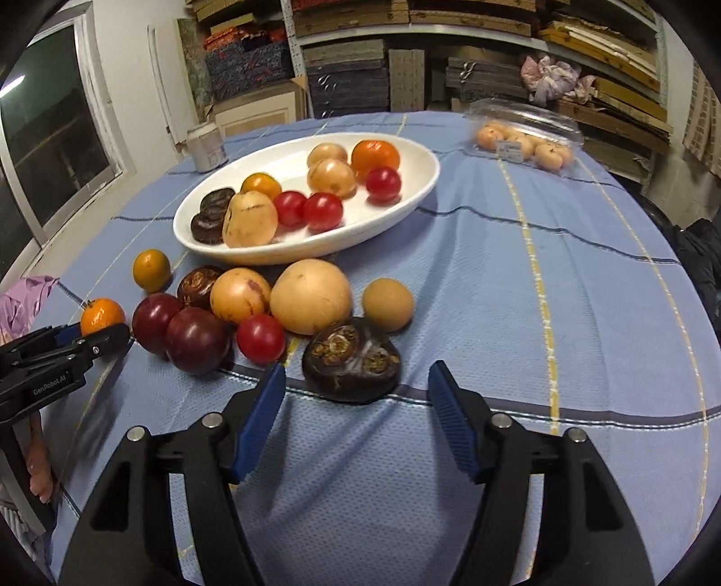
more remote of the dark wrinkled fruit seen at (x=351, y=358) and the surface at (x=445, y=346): surface at (x=445, y=346)
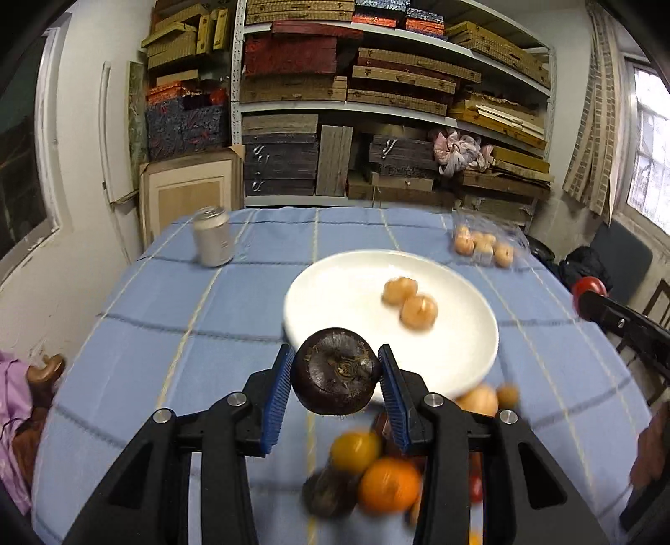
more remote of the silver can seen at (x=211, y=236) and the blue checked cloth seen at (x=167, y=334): silver can
